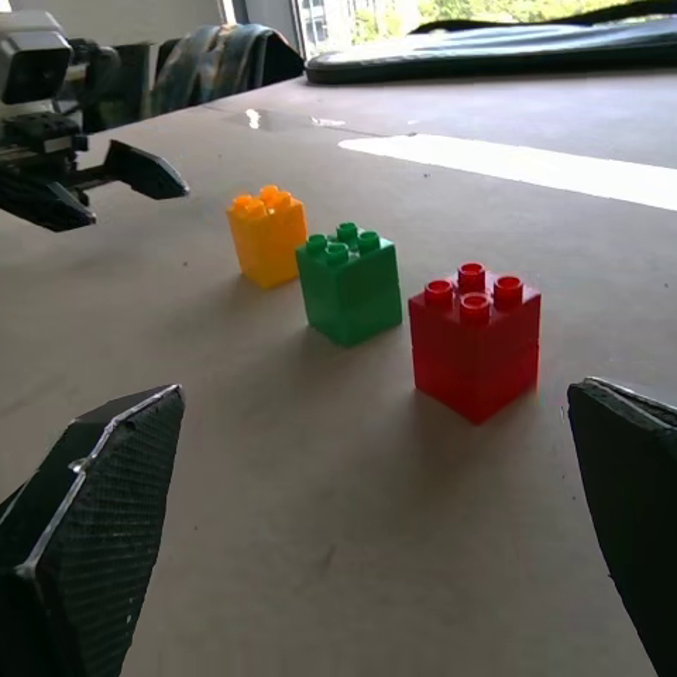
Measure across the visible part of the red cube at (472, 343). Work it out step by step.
Physical size ≈ 4.3 cm
Opposite edges: (412, 343), (539, 343)
Size in the image = 539 − 412 = 127 px
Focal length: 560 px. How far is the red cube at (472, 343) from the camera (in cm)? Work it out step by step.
Depth = focal length × physical size ÷ size in the image = 560 × 4.3 ÷ 127 = 19.0 cm
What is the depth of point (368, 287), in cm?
23.2
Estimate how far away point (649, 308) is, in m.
0.227
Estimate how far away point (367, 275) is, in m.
0.230
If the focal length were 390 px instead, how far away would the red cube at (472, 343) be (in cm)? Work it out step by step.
Depth = focal length × physical size ÷ size in the image = 390 × 4.3 ÷ 127 = 13.2 cm
